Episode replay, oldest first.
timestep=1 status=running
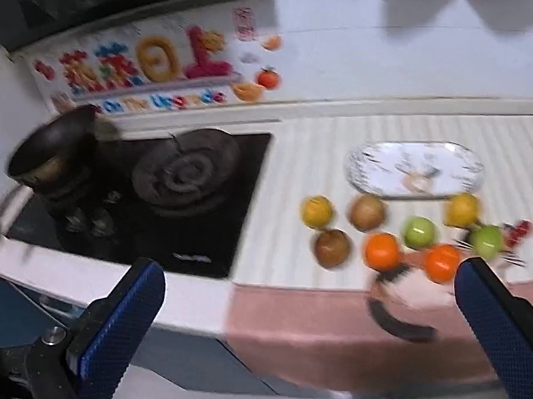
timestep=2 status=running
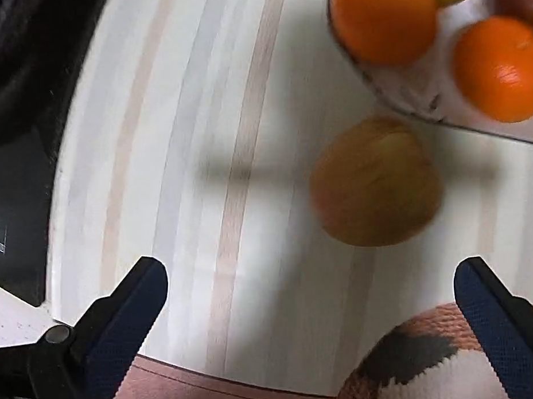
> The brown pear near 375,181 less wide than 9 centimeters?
yep
